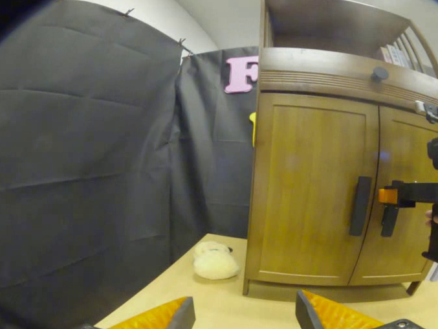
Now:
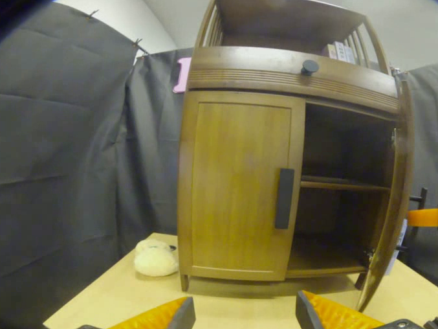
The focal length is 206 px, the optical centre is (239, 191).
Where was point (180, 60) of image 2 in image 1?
[229, 60]
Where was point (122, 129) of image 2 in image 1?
[175, 129]
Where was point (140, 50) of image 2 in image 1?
[185, 50]
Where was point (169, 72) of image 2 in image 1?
[219, 73]
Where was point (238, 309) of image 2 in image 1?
hidden
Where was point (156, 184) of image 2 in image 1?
[208, 181]
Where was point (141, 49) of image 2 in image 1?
[185, 49]
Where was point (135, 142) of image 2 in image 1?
[188, 140]
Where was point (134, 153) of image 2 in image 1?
[187, 151]
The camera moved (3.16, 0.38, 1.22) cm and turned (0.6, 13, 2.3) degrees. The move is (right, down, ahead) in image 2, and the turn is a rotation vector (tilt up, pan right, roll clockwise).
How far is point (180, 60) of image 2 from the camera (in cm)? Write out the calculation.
In image 1: (229, 60)
Lens distortion: too large to triangulate
Depth ≈ 109.4 cm
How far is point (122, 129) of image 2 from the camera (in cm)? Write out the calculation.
In image 1: (175, 129)
Lens distortion: too large to triangulate
Depth ≈ 113.5 cm
